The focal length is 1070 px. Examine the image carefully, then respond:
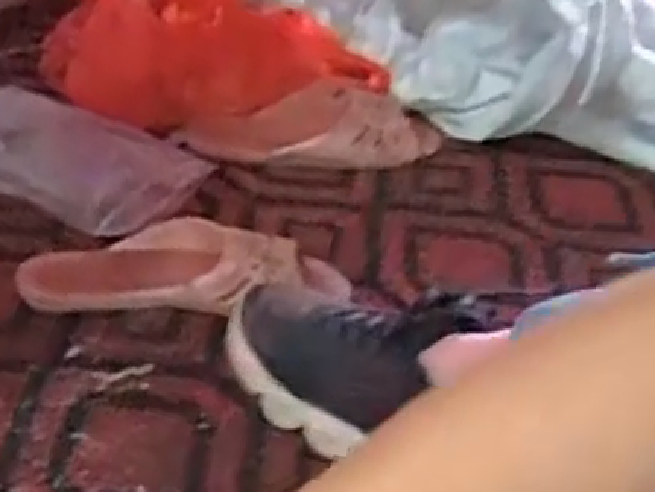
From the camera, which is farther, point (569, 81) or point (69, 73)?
point (69, 73)

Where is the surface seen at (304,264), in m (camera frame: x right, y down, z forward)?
(-0.015, 0.013, 0.729)

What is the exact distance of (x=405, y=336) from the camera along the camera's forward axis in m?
0.58

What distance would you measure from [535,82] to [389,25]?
20.2 cm

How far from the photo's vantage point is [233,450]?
61.8cm

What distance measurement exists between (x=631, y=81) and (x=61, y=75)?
0.47m

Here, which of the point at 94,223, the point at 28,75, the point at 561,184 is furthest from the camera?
the point at 28,75

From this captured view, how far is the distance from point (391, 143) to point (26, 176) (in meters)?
0.29

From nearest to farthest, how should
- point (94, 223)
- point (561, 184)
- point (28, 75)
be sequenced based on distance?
point (94, 223) < point (561, 184) < point (28, 75)

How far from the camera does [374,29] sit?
988 mm

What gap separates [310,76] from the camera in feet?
3.11

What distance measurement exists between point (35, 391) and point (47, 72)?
361mm

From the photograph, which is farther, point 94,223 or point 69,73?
point 69,73

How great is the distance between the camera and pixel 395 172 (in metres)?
0.89

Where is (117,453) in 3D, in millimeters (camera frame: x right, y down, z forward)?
(-121, 120, 615)

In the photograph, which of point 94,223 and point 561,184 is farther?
point 561,184

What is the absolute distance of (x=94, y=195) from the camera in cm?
78.8

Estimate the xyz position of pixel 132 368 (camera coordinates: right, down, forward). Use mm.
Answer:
(-120, 76, 661)

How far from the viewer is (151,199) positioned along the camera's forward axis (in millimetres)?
779

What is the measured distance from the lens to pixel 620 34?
802 mm

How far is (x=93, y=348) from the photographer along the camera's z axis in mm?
686

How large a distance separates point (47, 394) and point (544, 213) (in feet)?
1.33

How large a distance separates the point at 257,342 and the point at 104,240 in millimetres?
181
